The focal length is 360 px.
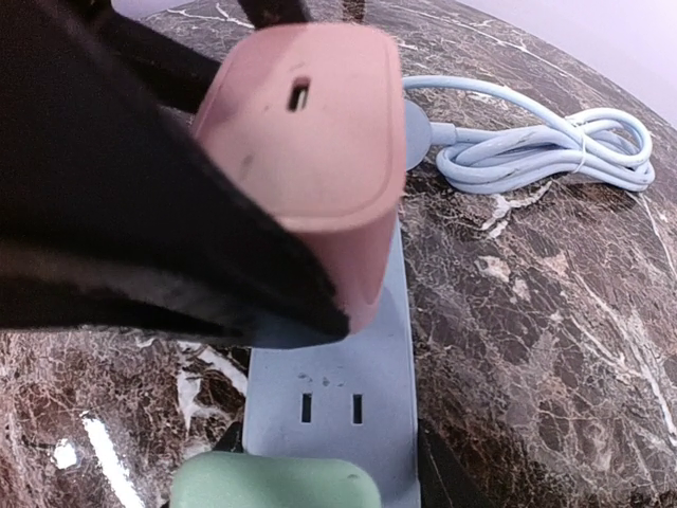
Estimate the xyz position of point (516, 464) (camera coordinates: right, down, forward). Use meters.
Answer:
(0.064, 0.071, 0.098)

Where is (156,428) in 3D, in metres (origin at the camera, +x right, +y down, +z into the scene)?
(-0.058, 0.058, 0.103)

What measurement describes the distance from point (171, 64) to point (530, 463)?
155mm

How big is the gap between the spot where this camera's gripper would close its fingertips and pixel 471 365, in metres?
0.059

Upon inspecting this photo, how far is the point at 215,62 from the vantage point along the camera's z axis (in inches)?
2.75

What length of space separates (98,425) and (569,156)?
0.818ft

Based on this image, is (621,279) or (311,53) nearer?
(311,53)

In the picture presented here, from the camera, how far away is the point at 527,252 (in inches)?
5.91

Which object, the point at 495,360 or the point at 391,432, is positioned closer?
the point at 391,432

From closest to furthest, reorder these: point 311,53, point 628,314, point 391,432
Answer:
point 311,53
point 391,432
point 628,314

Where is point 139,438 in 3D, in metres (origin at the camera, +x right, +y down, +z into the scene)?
(-0.064, 0.062, 0.100)

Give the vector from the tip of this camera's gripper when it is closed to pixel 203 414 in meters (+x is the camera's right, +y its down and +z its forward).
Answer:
(-0.042, 0.001, 0.014)

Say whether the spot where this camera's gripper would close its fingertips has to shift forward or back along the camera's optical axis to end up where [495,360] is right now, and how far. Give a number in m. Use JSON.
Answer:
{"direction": "forward", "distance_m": 0.027}

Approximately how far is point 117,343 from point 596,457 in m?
0.187

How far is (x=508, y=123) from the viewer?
0.702 feet

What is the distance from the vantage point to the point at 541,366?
119mm

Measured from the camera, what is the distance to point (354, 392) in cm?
8.7

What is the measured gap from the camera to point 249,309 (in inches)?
1.37

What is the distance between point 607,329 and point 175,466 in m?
0.180

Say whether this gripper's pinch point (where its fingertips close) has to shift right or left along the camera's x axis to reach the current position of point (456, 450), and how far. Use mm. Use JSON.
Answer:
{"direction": "right", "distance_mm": 41}

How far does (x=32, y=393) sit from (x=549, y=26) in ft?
1.951

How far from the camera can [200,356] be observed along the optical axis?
119 millimetres

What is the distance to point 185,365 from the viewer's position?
0.383 ft

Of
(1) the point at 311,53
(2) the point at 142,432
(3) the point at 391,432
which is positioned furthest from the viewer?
(2) the point at 142,432

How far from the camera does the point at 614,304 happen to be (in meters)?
0.135

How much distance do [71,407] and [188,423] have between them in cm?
4.9
